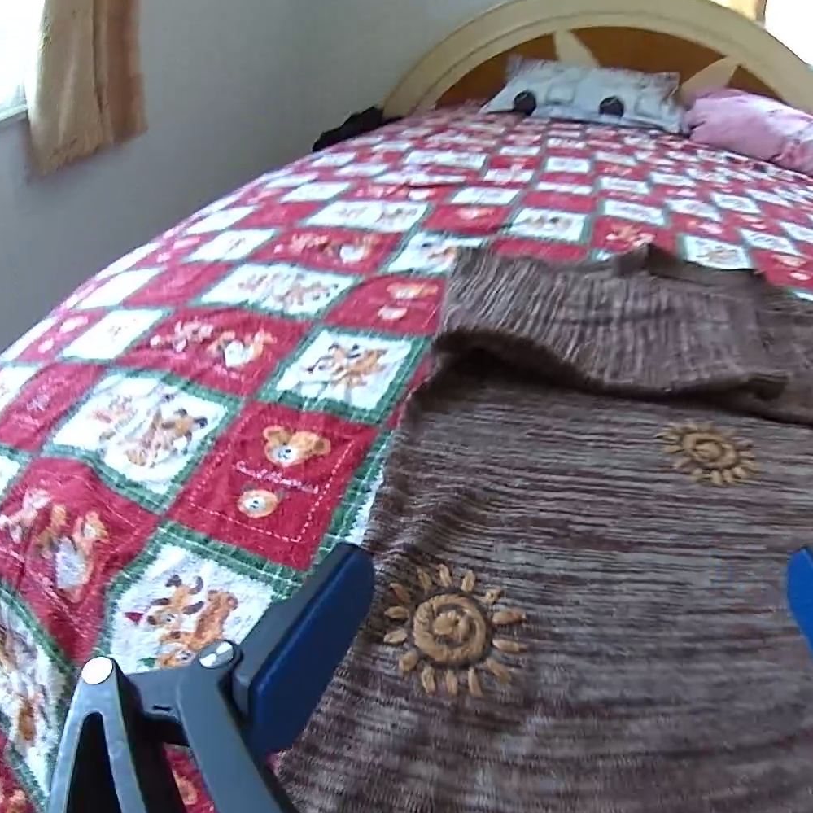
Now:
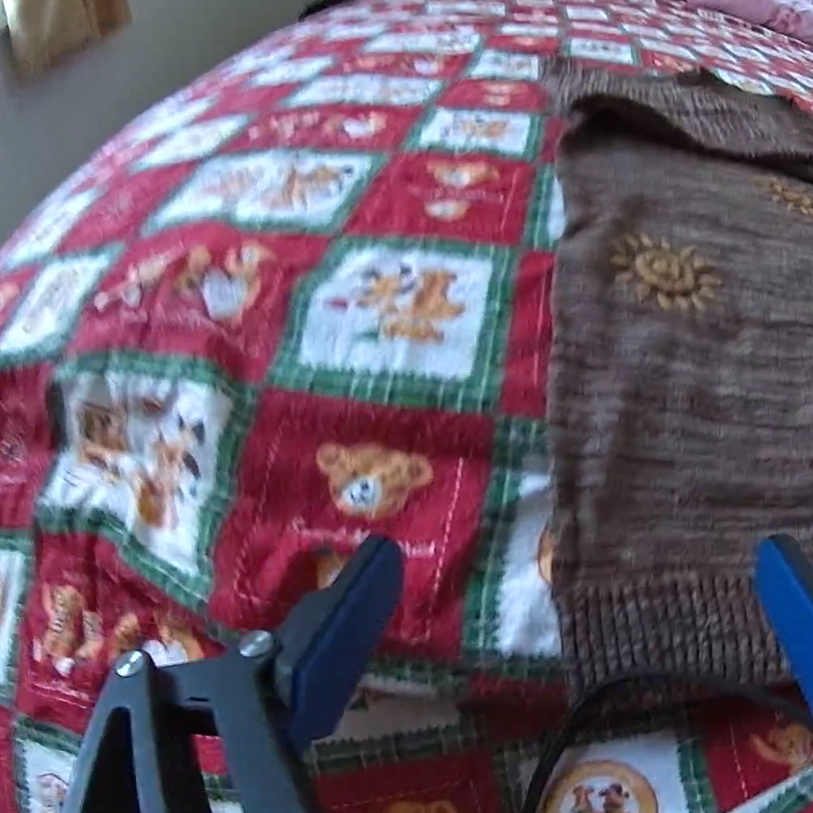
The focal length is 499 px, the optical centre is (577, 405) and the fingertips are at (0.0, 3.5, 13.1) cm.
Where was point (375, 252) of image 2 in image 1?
[183, 553]
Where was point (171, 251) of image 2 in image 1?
[49, 492]
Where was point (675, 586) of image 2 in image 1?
out of view
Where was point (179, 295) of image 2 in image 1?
[41, 551]
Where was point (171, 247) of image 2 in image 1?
[51, 487]
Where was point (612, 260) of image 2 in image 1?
[386, 611]
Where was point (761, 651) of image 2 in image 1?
out of view
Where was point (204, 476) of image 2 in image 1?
[51, 728]
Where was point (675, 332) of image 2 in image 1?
[428, 726]
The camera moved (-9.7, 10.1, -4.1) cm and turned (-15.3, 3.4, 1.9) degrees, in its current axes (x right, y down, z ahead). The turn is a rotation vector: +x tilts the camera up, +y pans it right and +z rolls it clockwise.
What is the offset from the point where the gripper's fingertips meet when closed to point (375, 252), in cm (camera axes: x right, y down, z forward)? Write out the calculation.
In image 1: (183, 553)
Lens distortion: too large to triangulate
Estimated depth ~ 21.2 cm
Right of the camera ~ -9.4 cm
Down from the camera ~ -7.1 cm
Offset = (right, down, depth) - fingertips = (-9.4, -7.1, 21.2) - (0.0, 3.5, 13.1) = (-9.4, -10.6, 8.1) cm
Between the fingers? no
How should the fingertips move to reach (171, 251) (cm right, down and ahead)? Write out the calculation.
In image 1: (49, 492)
Lens distortion: too large to triangulate
Estimated depth ~ 18.8 cm
Right of the camera ~ -21.4 cm
Down from the camera ~ -8.1 cm
Offset = (right, down, depth) - fingertips = (-21.4, -8.1, 18.8) - (0.0, 3.5, 13.1) = (-21.4, -11.6, 5.7) cm
Between the fingers? no
